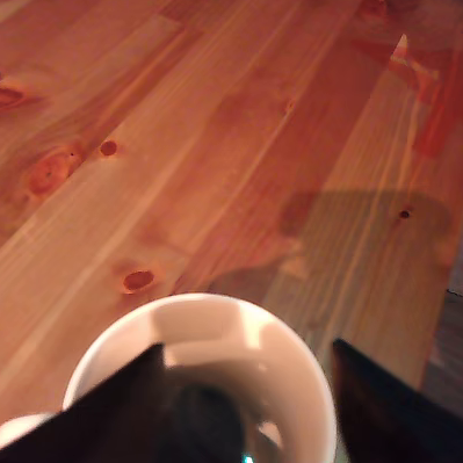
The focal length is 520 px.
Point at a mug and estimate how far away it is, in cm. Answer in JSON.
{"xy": [225, 339], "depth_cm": 19.1}
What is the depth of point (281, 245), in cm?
30.0
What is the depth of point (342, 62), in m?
0.412
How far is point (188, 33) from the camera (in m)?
0.419
